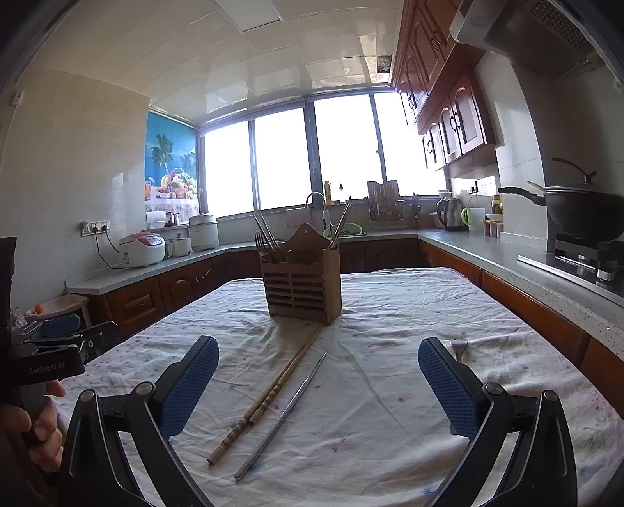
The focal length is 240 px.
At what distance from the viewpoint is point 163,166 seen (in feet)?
6.07

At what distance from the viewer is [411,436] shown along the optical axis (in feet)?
0.54

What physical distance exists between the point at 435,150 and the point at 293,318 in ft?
5.82

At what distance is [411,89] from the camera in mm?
1386

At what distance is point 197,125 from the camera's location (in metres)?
2.27

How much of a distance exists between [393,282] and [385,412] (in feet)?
1.58

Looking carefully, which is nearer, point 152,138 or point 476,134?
point 476,134

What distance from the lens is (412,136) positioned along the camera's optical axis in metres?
1.95

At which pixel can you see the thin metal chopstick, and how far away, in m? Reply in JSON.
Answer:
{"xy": [282, 416], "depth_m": 0.211}

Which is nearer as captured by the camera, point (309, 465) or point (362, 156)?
point (309, 465)

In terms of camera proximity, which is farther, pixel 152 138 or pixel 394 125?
pixel 394 125

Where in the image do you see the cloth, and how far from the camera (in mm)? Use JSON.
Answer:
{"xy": [390, 390], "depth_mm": 237}

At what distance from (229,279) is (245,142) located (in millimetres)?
1574

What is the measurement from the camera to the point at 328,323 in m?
0.44

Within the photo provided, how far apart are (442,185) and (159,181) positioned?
8.962ft

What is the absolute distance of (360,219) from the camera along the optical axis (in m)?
2.05

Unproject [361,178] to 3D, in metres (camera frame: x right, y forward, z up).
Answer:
(0.429, 2.199, 0.864)

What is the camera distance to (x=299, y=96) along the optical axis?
2.08m

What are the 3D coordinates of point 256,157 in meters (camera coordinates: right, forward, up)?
(-0.666, 2.370, 1.205)
